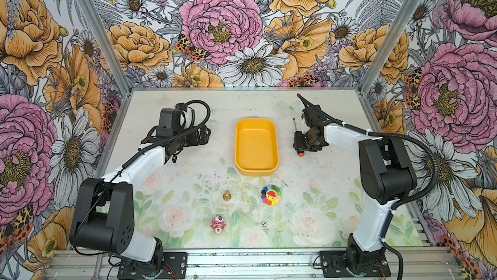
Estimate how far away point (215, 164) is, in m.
0.981
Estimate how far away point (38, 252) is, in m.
0.711
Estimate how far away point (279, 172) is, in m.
0.956
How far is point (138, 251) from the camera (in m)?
0.580
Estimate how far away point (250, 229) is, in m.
0.826
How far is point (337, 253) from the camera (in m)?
0.773
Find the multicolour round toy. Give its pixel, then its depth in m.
(271, 195), 0.883 m
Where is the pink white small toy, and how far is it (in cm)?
(217, 225), 78.8 cm
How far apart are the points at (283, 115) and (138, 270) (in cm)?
79.6
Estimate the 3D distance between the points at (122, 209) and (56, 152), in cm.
49.8
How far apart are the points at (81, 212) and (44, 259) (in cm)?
47.4
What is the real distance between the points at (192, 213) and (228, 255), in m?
0.176
